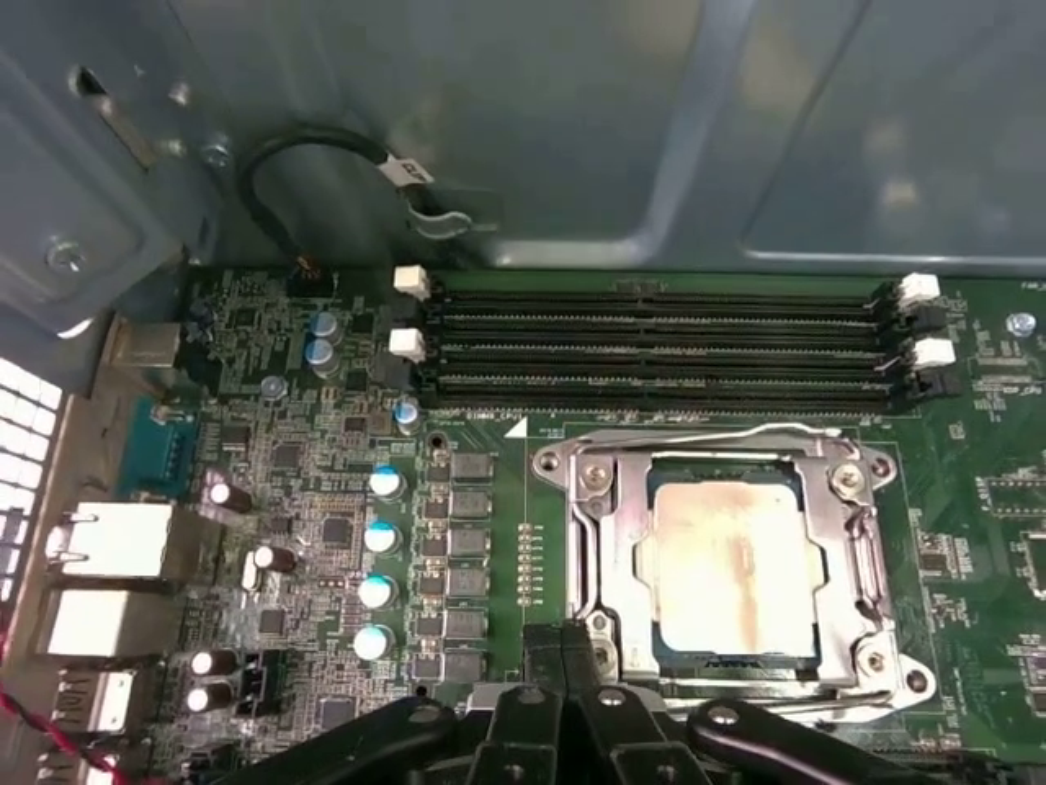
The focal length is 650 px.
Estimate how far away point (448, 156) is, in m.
0.16
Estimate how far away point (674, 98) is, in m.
0.14
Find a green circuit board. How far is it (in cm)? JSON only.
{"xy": [965, 507], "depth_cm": 18.0}
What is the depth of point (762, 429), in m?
0.18
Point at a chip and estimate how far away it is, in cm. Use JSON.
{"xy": [466, 465], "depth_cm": 17.7}
